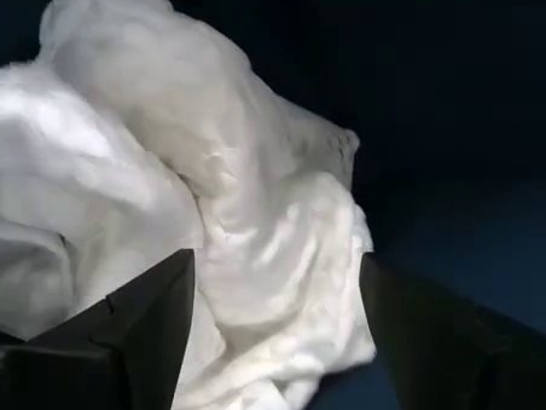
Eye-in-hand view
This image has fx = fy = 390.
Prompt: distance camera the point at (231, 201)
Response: Around 17.6cm.

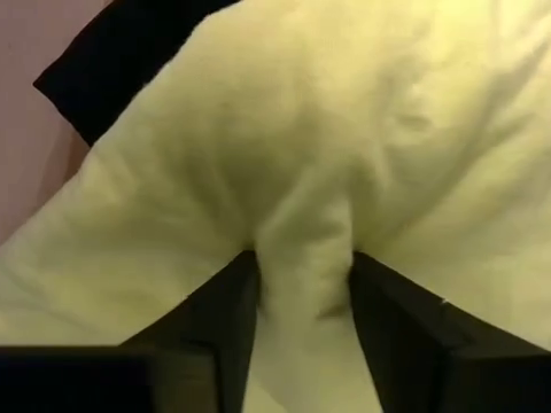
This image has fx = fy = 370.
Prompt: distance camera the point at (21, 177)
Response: Around 15.8cm.

